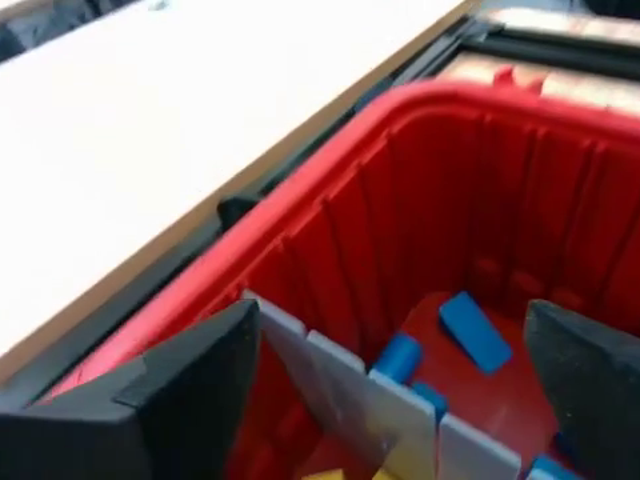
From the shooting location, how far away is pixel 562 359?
85mm

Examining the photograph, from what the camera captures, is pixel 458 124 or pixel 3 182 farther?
pixel 3 182

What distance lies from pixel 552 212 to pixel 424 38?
53.0 centimetres

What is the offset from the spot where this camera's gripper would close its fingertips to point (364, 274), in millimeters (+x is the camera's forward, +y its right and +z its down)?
(189, 12, 3)

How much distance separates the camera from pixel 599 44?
613 millimetres

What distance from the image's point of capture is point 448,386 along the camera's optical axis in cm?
34.1

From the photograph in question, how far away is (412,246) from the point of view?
1.104 ft

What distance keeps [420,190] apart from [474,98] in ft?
0.234

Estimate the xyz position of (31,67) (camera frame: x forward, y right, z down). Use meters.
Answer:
(0.887, -0.562, -0.338)

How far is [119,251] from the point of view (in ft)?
1.552

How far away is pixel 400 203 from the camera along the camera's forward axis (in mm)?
296

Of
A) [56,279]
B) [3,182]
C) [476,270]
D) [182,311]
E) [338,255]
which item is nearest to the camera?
[182,311]

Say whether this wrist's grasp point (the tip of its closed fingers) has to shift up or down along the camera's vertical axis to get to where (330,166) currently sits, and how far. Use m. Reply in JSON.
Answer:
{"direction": "up", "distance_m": 0.061}

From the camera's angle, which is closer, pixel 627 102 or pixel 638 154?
pixel 638 154

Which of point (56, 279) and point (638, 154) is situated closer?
point (638, 154)

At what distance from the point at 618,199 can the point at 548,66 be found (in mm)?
489

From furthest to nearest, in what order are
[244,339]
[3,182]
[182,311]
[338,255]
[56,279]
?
[3,182], [56,279], [338,255], [182,311], [244,339]

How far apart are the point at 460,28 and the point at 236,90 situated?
1.302ft

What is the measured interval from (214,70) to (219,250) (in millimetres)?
600

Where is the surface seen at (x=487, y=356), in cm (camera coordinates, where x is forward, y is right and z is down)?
(34.4, 13.8, 9.6)

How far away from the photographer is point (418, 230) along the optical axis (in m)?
0.328

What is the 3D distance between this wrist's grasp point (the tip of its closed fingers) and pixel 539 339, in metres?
0.034

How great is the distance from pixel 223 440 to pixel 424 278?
312 mm

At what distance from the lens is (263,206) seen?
0.228 meters

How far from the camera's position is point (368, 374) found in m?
0.165

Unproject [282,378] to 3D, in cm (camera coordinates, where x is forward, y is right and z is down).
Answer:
(26.1, -2.2, 8.3)

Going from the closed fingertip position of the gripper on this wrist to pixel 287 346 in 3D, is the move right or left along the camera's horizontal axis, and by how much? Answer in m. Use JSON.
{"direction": "left", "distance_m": 0.034}
